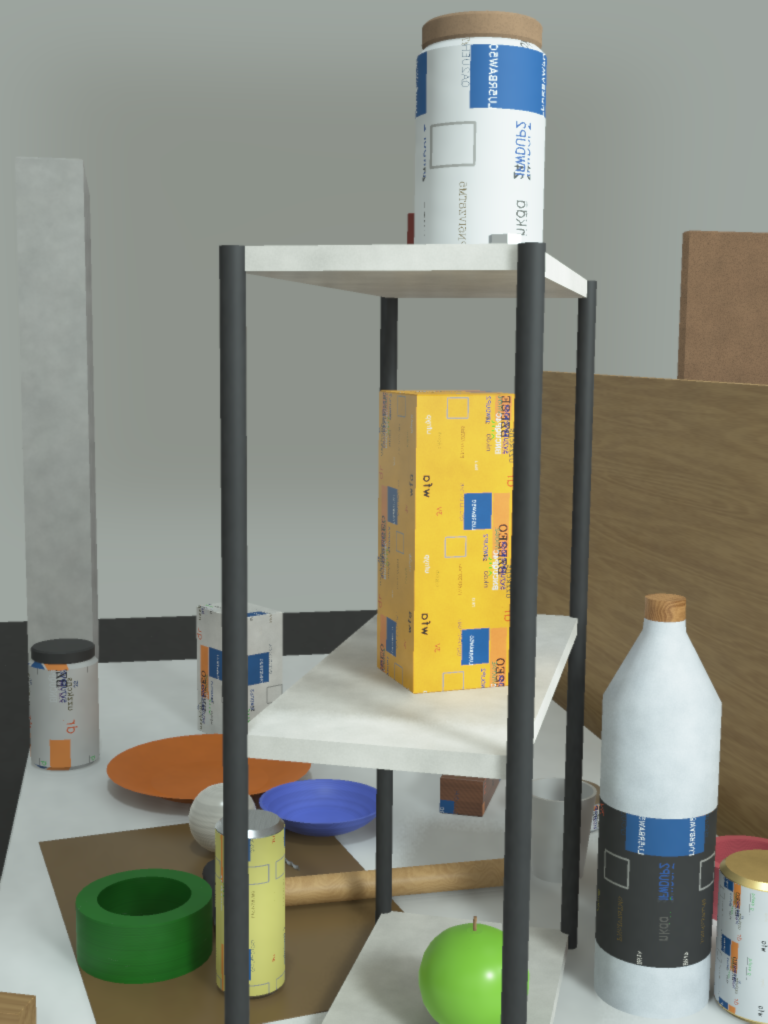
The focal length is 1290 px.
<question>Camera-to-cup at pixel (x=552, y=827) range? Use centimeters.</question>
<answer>Approximately 118.8 centimetres</answer>
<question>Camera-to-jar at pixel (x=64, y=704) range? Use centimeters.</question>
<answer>Approximately 148.9 centimetres</answer>
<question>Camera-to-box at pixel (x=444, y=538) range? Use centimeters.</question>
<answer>Approximately 79.4 centimetres</answer>
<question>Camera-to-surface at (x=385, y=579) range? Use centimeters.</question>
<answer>Approximately 84.2 centimetres</answer>
